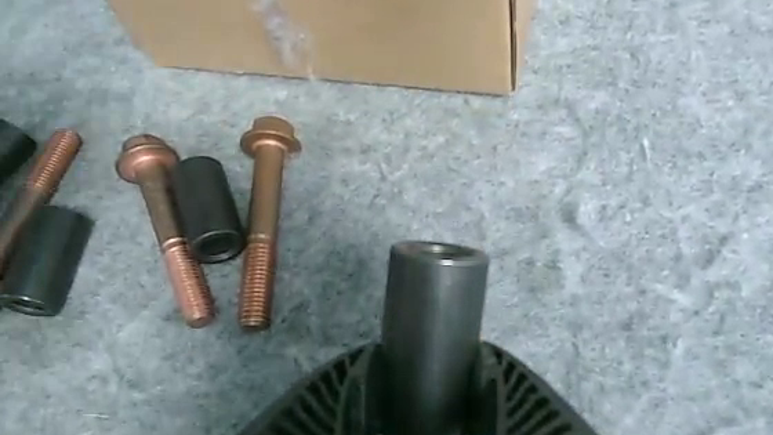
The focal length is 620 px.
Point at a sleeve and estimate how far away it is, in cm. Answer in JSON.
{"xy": [434, 326], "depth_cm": 11.8}
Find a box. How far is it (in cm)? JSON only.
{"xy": [304, 29], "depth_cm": 21.2}
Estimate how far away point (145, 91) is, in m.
0.25
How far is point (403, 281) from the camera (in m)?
0.12
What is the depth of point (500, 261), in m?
0.20
